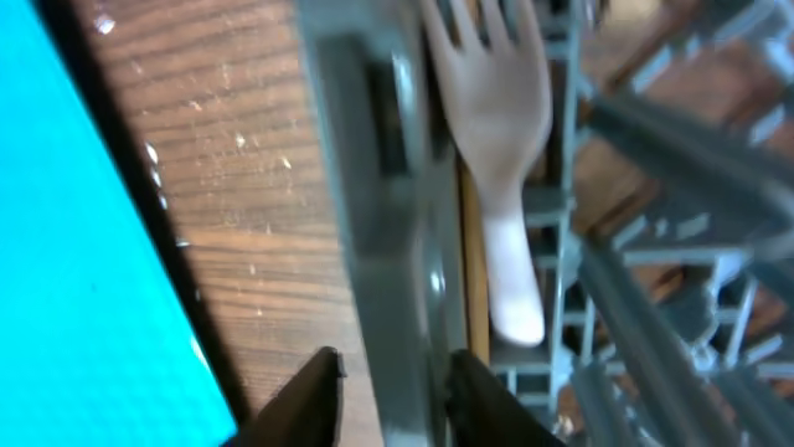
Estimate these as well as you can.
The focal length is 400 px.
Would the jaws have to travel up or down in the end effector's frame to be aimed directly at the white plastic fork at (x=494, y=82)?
The gripper should go up.

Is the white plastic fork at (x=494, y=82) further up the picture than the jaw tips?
Yes.

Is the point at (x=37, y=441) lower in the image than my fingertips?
Yes.

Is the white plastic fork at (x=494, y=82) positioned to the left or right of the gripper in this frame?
Right, that's it.

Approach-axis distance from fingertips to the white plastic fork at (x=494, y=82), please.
Looks like 2.2 cm.

